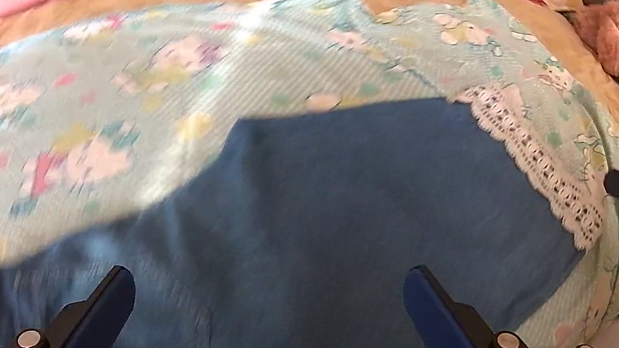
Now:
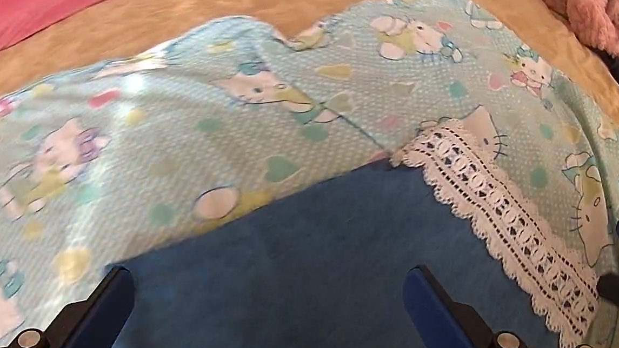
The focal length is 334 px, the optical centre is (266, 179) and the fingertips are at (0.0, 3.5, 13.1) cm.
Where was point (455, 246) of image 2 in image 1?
[492, 154]
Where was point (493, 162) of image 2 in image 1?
[520, 116]
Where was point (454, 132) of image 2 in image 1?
[494, 87]
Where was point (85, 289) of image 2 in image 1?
[206, 142]
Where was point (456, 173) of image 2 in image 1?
[493, 114]
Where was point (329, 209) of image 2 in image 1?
[405, 115]
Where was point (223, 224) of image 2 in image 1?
[330, 111]
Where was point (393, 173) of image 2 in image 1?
[449, 104]
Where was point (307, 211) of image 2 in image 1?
[390, 113]
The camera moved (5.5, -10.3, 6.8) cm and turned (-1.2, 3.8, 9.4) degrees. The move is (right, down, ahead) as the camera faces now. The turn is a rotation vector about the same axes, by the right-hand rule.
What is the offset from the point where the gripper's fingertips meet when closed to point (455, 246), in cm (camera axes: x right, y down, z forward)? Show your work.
In image 1: (492, 154)
Lens distortion: too large to triangulate
Estimated depth ≈ 19.4 cm
Right of the camera ≈ 12.6 cm
Down from the camera ≈ 4.4 cm
Offset = (right, down, depth) - fingertips = (12.6, 4.4, 19.4) - (0.0, 3.5, 13.1) = (12.6, 0.9, 6.3) cm
Between the fingers? no
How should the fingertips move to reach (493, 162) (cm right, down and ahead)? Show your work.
In image 1: (520, 116)
Lens distortion: too large to triangulate
Estimated depth ≈ 22.2 cm
Right of the camera ≈ 18.1 cm
Down from the camera ≈ -1.4 cm
Offset = (right, down, depth) - fingertips = (18.1, -1.4, 22.2) - (0.0, 3.5, 13.1) = (18.1, -4.9, 9.1) cm
Between the fingers? no
